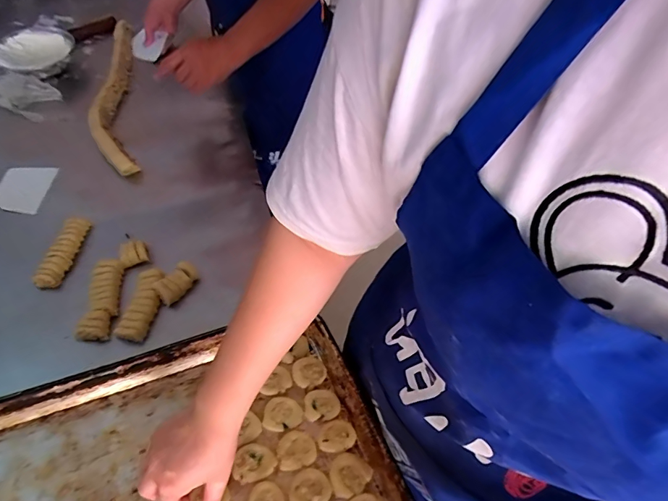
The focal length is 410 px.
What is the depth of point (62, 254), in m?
0.714
